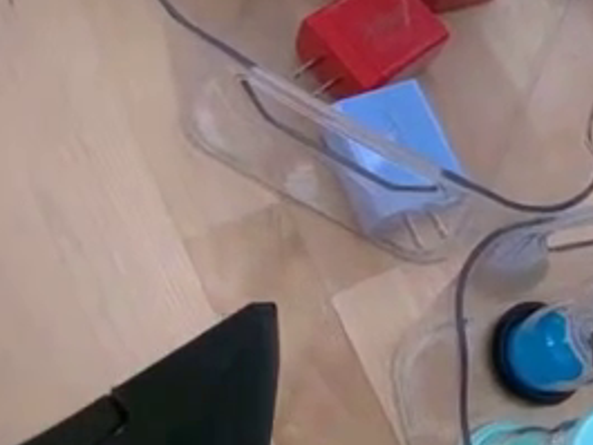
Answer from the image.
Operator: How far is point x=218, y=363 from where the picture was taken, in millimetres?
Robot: around 84 millimetres
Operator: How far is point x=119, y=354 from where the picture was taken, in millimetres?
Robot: around 298 millimetres
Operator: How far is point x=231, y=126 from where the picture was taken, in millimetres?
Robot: around 339 millimetres
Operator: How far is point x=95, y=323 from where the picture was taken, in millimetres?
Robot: around 301 millimetres
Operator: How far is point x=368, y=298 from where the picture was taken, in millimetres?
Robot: around 322 millimetres
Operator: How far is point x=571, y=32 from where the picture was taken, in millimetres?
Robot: around 390 millimetres
